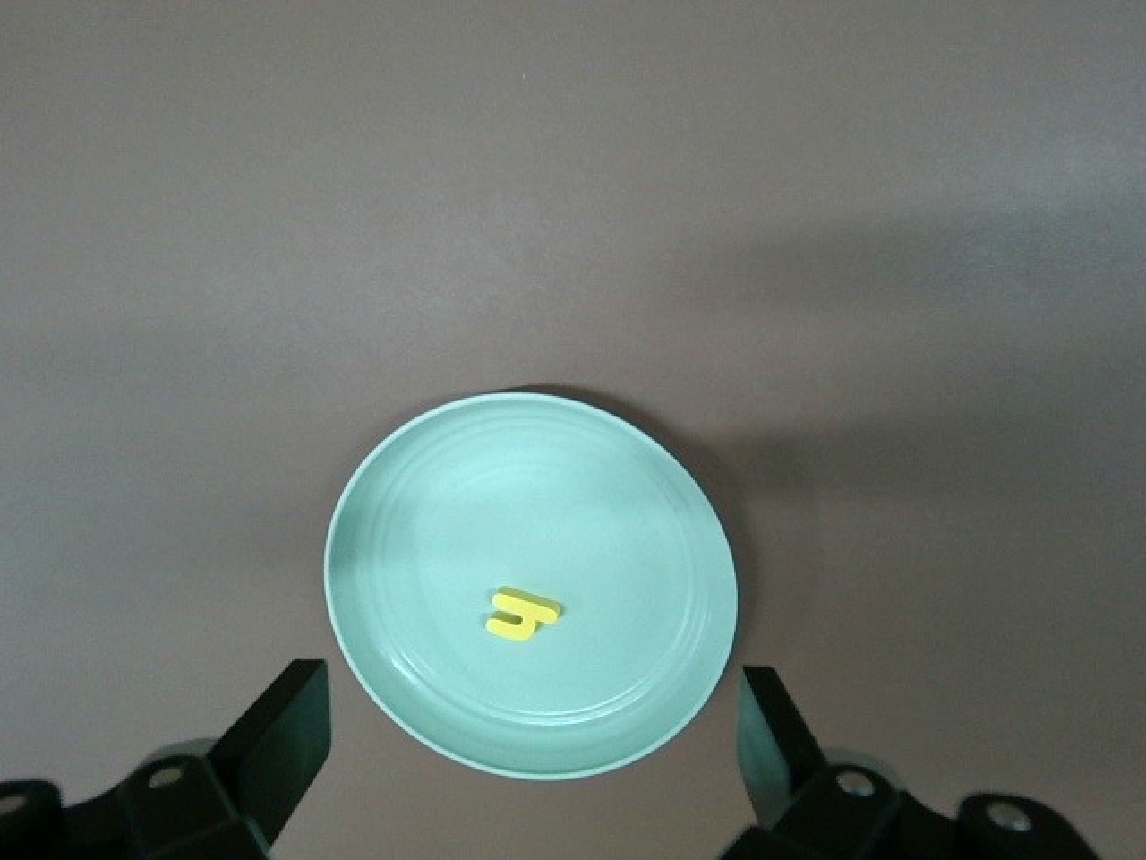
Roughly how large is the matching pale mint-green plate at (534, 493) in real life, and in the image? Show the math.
Actual size ~ 19.8 cm
Opposite edges: (326, 585), (735, 585)
Apparent size = 735 - 326 = 409 px
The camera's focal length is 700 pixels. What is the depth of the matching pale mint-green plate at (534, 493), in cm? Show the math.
Distance = focal length * actual size / apparent size = 700 * 19.8 / 409 = 33.9 cm
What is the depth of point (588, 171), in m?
0.307
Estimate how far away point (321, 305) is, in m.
0.336
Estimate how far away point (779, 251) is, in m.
0.304
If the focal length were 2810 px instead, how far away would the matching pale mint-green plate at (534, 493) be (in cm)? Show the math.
Distance = focal length * actual size / apparent size = 2810 * 19.8 / 409 = 136.0 cm
